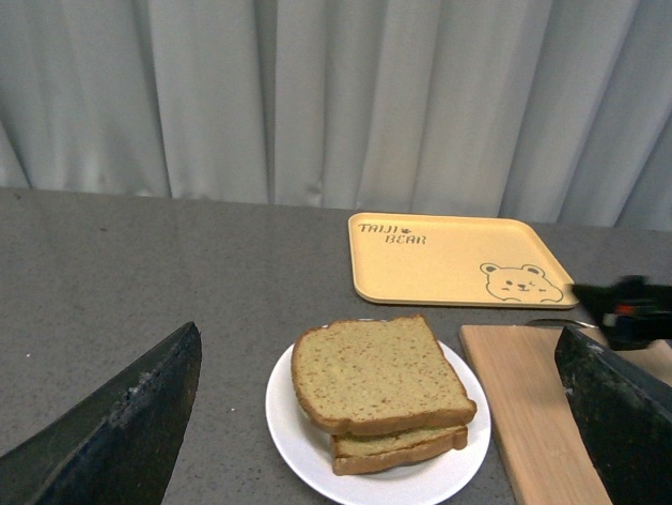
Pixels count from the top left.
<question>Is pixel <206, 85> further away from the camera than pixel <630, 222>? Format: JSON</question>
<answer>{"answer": false}</answer>
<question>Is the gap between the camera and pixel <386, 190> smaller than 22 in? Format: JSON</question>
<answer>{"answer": false}</answer>
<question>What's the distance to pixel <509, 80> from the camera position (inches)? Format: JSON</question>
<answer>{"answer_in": 24.8}</answer>
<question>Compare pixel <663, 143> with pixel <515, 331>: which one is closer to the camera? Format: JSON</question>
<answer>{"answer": "pixel <515, 331>"}</answer>
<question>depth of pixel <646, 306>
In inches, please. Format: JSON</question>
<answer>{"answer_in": 13.5}</answer>
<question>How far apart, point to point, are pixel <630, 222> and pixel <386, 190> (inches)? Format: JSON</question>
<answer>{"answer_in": 18.4}</answer>
